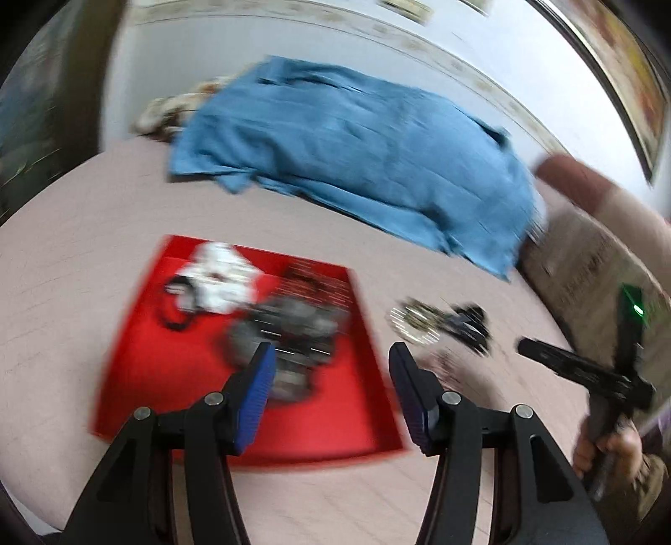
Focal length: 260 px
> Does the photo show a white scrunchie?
Yes.
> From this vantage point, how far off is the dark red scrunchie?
28.8 centimetres.
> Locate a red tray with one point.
(139, 377)
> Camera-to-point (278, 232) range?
40.7 centimetres.
